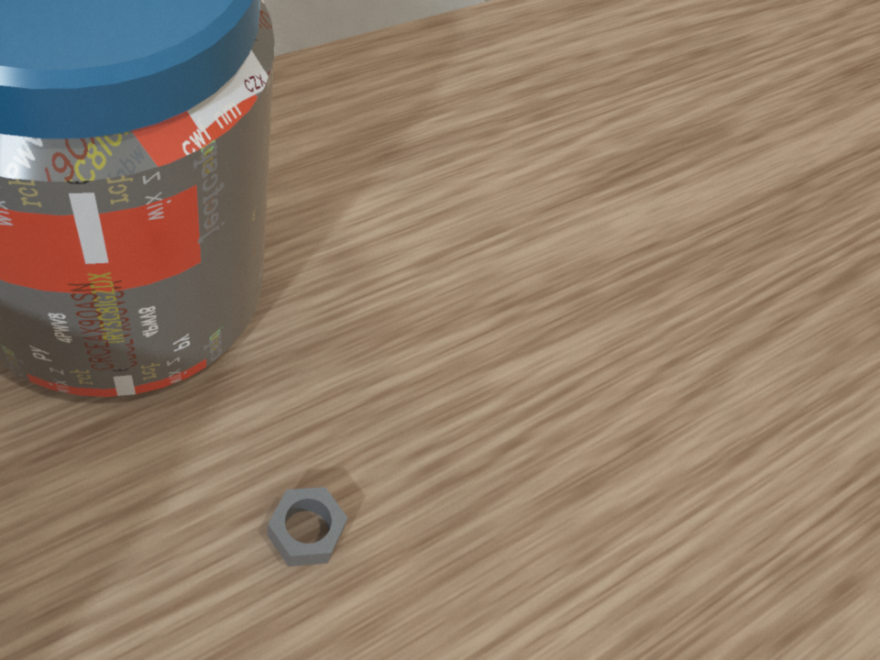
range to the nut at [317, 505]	8 inches
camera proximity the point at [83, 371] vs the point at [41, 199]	the point at [41, 199]
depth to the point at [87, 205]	6 inches
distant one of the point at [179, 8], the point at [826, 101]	the point at [826, 101]
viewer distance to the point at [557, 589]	9 inches
